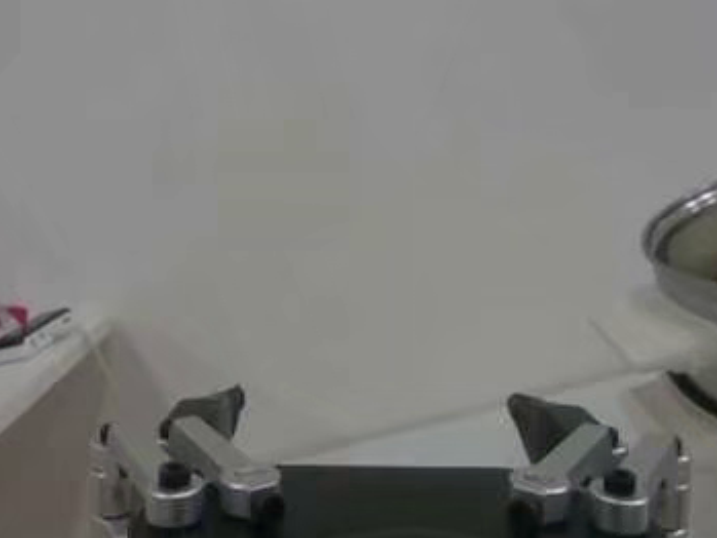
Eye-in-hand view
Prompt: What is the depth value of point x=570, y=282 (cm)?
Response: 67.0 centimeters.

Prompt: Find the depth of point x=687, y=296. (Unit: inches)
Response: 13.2 inches.

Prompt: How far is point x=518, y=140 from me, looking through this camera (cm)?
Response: 63.8 centimeters.

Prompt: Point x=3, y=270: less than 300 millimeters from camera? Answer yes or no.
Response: No.

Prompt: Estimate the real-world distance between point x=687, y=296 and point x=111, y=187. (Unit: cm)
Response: 53.5 centimeters.

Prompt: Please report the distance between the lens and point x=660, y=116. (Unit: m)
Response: 0.625 meters.

